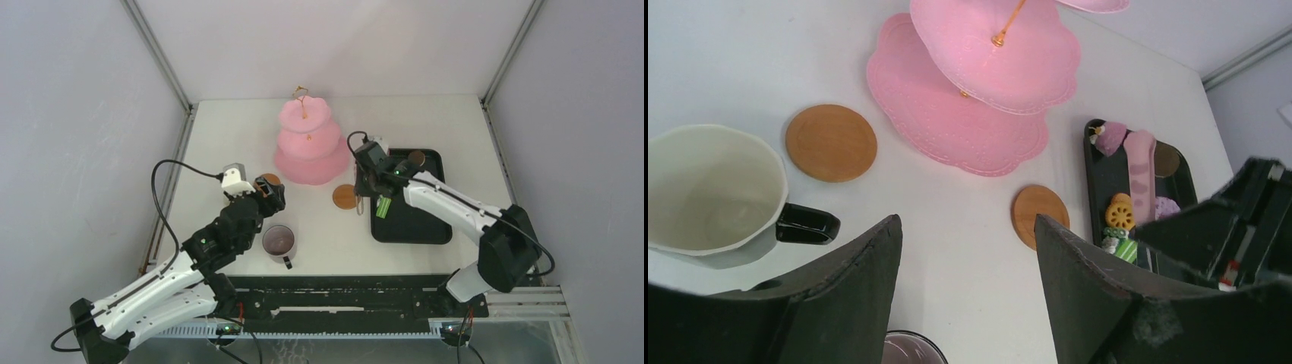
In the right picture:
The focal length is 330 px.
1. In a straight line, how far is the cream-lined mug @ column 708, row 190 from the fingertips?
23.1 cm
